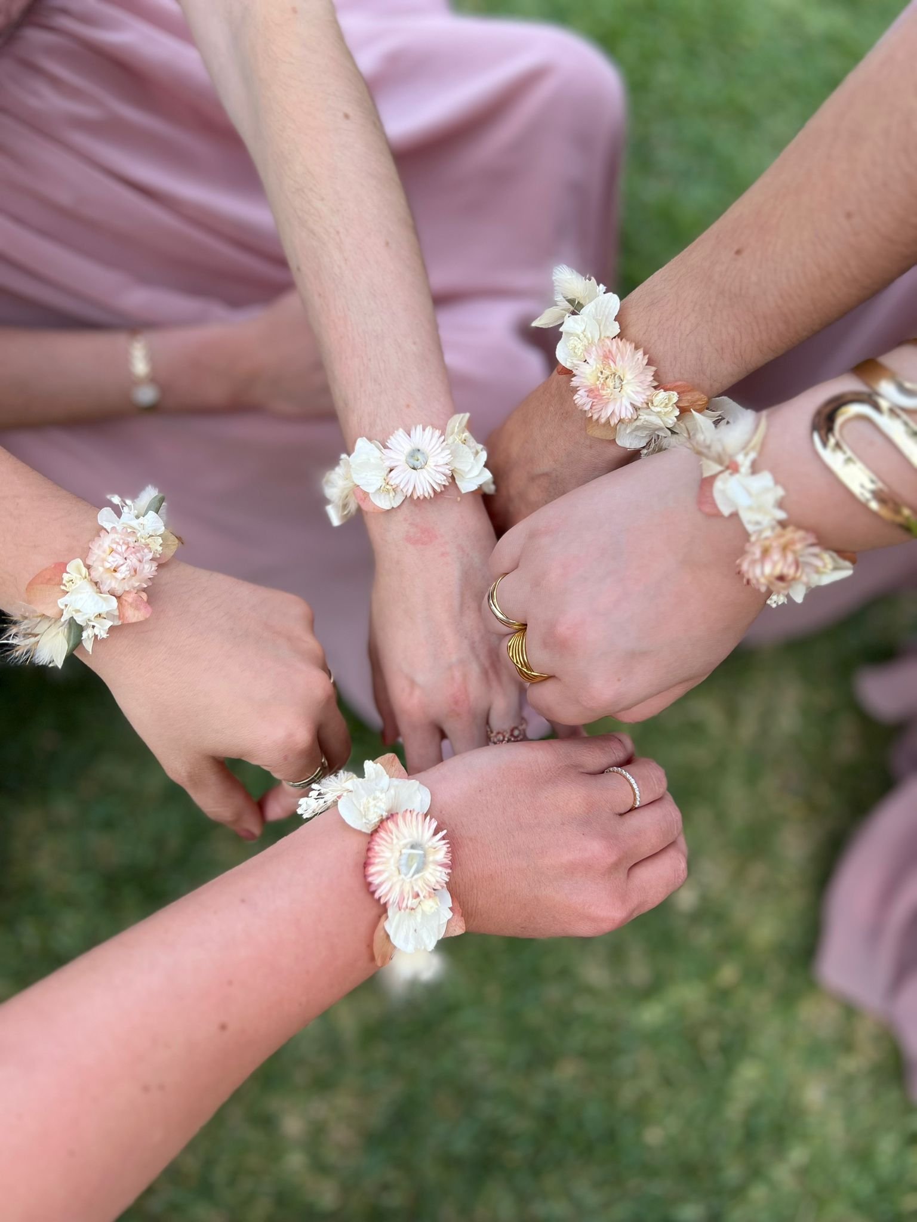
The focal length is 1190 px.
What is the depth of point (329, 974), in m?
0.48
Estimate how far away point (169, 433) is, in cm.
69.2
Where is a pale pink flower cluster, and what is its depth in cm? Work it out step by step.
Location: (788, 564)
Edge pixels: (736, 562), (852, 566)
Span in the image = √((852 − 736)² + (566 − 562)²) = 116 px
Actual span ≈ 4.4 cm
Depth = focal length × actual span / span in the image = 1190 × 4.4 / 116 = 45.1 cm
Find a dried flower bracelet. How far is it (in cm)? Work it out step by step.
Location: (395, 853)
Edge pixels: (363, 765), (434, 946)
Span in the image = √((434 − 363)² + (946 − 765)²) = 194 px
Actual span ≈ 7.8 cm
Depth = focal length × actual span / span in the image = 1190 × 7.8 / 194 = 47.8 cm
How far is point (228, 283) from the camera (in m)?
0.70
